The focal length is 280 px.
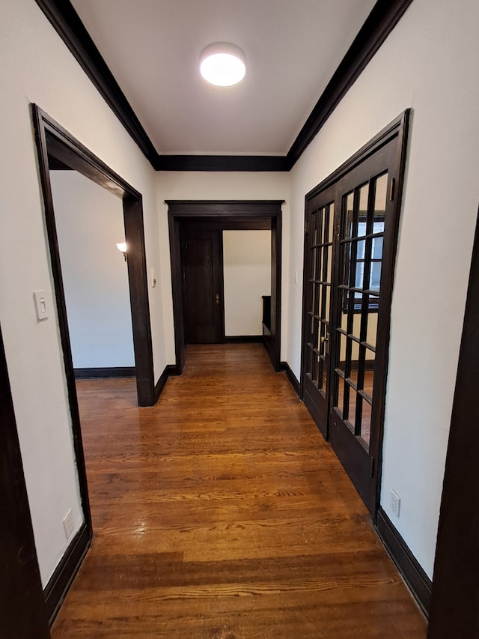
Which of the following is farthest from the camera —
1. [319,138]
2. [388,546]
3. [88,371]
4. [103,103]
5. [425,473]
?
[88,371]

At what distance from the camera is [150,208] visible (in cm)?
300

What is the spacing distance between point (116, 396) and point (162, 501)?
1.72 m

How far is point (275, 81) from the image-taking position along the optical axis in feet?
6.25

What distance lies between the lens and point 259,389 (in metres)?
3.31

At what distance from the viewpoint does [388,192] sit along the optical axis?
1378 mm

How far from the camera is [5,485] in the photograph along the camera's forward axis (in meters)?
0.83

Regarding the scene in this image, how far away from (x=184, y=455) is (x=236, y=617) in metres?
1.12

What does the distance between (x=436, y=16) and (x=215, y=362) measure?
392 cm

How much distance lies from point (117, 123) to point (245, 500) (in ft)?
9.14

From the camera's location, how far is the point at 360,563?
1.37 metres

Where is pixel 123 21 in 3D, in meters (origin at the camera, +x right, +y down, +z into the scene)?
(-0.59, -1.52, 1.42)

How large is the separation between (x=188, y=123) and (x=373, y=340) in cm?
294

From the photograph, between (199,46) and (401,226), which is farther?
(199,46)

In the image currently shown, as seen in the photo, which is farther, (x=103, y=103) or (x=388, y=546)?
(x=103, y=103)

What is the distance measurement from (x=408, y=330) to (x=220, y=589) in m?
1.45

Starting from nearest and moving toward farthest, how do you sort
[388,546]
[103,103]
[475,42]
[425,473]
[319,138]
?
[475,42]
[425,473]
[388,546]
[103,103]
[319,138]

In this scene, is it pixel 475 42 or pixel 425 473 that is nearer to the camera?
pixel 475 42

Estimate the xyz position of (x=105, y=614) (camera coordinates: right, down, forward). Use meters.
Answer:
(-0.57, 1.25, 1.18)

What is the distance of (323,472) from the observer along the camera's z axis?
6.47 feet

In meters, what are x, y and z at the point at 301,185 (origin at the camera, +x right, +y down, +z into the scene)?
(0.64, -1.38, 2.86)

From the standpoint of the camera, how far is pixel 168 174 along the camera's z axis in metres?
3.23

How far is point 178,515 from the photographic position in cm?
165
